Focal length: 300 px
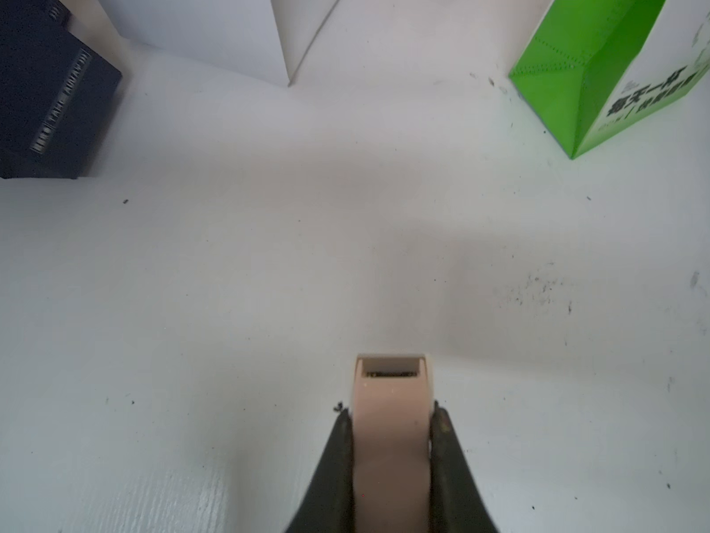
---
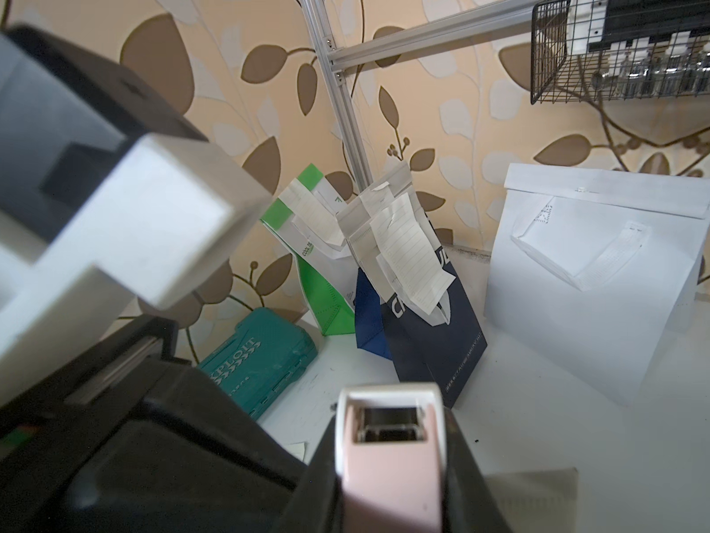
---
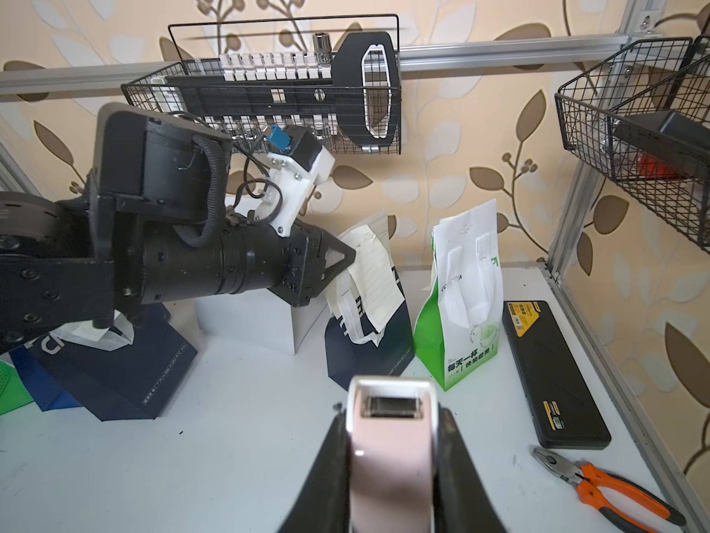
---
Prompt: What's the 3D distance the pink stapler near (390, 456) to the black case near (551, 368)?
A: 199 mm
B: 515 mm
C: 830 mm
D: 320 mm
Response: B

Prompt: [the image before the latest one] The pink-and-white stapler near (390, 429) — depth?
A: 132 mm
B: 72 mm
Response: B

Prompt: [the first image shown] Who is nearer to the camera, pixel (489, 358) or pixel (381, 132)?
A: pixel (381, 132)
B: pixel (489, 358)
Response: B

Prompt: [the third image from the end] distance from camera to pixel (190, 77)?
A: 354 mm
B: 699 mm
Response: A

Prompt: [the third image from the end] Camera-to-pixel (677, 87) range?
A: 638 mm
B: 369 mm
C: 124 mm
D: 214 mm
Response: D

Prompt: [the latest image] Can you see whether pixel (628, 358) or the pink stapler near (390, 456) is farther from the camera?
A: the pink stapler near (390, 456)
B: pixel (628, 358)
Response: B

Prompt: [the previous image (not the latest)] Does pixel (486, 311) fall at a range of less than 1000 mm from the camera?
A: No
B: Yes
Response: B

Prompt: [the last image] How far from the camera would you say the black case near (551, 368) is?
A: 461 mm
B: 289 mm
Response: A

